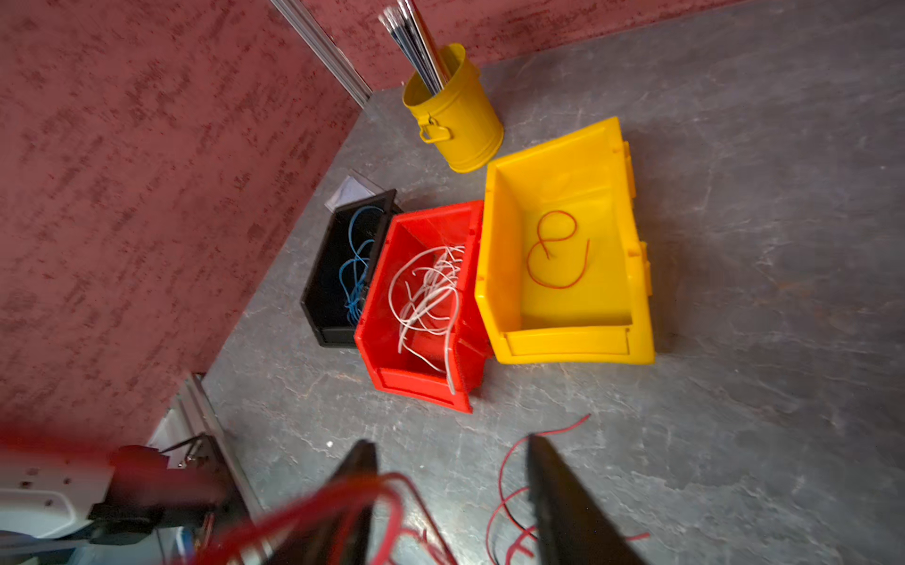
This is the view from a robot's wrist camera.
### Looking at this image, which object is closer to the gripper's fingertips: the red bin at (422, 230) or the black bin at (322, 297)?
red bin

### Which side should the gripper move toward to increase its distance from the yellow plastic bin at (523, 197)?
left

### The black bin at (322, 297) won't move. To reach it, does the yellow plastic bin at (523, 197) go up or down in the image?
down

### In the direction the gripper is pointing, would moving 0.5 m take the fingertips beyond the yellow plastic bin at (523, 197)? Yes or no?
yes

